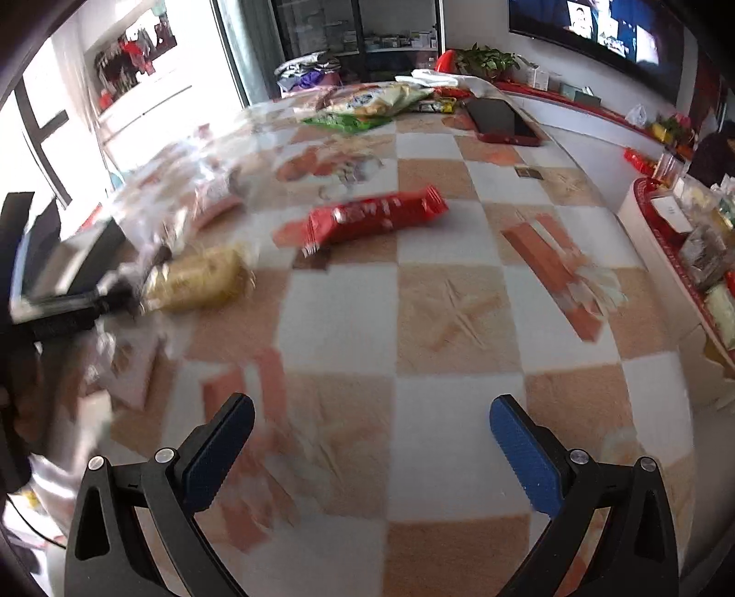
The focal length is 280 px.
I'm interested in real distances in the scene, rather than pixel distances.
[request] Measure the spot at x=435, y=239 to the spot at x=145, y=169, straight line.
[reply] 56.9 cm
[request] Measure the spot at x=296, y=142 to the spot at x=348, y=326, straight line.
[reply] 24.6 cm
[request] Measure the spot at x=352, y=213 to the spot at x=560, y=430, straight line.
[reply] 15.4 cm
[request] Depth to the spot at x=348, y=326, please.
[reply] 13.6 cm
